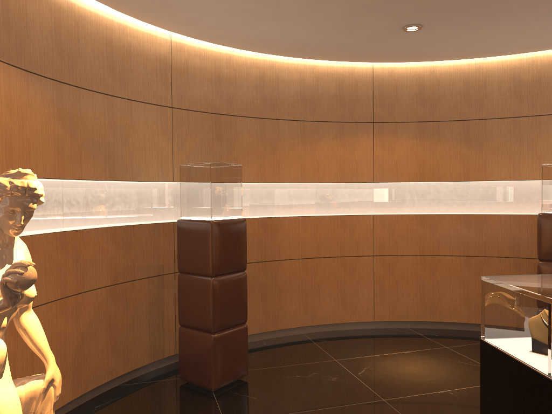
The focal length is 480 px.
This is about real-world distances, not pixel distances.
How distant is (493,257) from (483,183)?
0.91 meters

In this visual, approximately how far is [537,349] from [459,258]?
3716 millimetres

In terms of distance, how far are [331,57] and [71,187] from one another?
3301 millimetres

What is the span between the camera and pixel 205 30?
464 centimetres

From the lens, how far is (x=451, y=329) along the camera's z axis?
236 inches

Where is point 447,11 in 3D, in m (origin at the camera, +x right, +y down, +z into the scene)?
(1.51, -1.72, 4.20)

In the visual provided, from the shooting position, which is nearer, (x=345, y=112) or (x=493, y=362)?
(x=493, y=362)

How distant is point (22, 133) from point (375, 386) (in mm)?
3508

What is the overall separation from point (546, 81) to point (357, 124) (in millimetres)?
2177

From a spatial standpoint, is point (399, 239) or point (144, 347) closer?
point (144, 347)

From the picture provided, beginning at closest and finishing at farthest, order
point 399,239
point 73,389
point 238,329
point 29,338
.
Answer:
point 29,338 < point 73,389 < point 238,329 < point 399,239

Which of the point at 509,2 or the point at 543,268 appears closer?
the point at 509,2

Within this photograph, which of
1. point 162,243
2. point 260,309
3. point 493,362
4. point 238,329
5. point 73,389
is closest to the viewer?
point 493,362

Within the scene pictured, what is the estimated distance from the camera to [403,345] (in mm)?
5395

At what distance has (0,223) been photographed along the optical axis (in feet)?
6.28

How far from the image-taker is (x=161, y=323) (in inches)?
186

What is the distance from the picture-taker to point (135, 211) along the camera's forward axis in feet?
14.6

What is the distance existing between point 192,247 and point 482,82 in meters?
4.04

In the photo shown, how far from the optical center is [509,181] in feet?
18.7

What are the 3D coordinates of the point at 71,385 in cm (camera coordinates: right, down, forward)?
(-162, 141, 377)

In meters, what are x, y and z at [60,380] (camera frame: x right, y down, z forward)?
(-0.99, 0.79, 2.19)

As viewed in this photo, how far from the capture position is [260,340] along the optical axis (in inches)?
222

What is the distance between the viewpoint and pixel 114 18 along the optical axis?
4.21 meters
